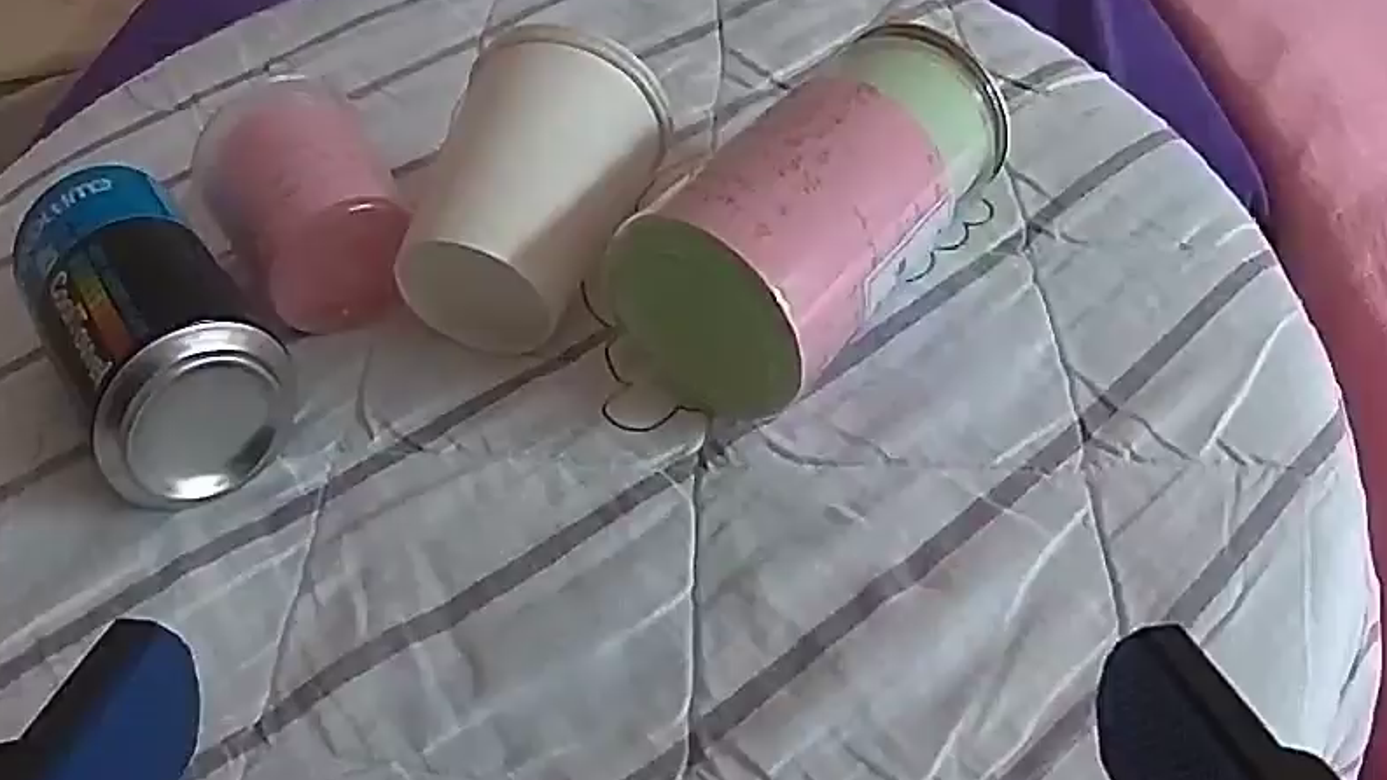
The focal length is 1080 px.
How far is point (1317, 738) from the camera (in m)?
0.227
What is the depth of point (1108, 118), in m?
0.407
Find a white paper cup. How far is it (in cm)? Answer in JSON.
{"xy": [558, 137], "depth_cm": 33.1}
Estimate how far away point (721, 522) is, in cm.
28.4
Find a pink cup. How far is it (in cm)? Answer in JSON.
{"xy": [296, 184], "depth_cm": 32.8}
